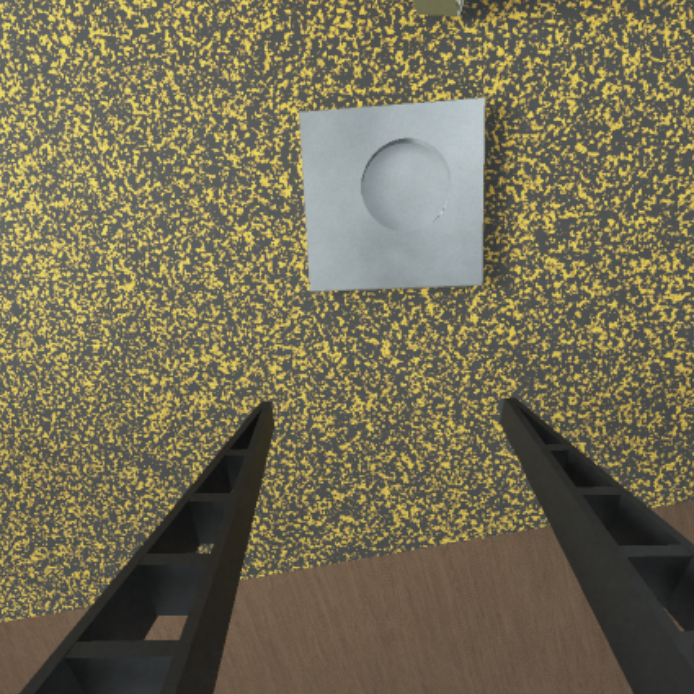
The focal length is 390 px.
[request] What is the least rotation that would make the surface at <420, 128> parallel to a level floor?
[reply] ~0°
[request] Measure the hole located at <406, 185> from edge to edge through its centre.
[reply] ~1.5 inches
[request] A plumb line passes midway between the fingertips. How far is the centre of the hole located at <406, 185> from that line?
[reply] ~2.8 inches
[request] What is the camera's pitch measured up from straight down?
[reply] ~14°
